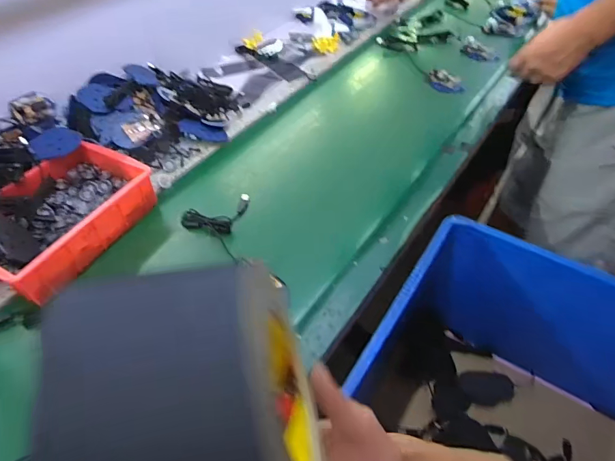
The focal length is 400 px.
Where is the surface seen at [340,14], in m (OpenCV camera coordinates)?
(0.104, -0.714, 1.349)

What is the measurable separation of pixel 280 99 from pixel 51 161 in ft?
1.78

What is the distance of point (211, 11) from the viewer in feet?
3.60

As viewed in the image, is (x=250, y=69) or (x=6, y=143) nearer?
(x=6, y=143)

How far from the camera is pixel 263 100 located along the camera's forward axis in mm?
1004

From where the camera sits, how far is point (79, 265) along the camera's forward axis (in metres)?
0.64

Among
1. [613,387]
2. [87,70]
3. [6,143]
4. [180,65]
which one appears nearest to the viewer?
[6,143]

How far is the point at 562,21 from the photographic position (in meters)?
0.73

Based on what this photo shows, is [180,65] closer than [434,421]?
No

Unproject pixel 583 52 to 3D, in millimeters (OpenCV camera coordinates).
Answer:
(463, -303, 735)

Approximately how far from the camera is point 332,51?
119.7 cm

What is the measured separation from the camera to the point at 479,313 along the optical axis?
951 millimetres

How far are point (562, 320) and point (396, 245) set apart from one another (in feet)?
1.30

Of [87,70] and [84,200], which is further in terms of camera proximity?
[87,70]

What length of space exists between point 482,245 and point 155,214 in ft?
2.14

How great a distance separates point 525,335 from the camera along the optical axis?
0.91 m

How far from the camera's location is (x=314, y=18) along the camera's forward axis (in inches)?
52.35

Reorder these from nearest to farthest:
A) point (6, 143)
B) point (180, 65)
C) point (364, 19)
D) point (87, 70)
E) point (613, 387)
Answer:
point (6, 143)
point (613, 387)
point (87, 70)
point (180, 65)
point (364, 19)

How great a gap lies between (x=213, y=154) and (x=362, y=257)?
0.41m

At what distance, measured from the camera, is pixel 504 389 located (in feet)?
3.10

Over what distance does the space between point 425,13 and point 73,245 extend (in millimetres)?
1304

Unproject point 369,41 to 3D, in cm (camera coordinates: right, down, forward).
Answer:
(18.2, -57.5, 124.7)

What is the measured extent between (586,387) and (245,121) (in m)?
0.91
